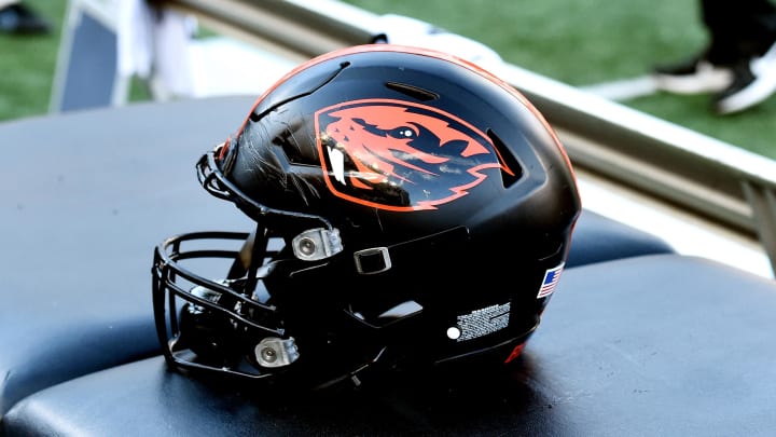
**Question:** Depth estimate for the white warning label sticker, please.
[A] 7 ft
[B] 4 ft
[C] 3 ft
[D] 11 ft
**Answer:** [B]

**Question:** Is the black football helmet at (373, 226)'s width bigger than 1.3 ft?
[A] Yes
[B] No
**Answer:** [B]

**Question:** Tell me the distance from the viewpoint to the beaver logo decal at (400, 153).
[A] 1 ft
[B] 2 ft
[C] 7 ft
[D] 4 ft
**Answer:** [D]

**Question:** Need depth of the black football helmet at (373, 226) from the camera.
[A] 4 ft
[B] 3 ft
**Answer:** [A]

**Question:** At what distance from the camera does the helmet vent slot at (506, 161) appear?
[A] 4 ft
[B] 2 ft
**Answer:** [A]

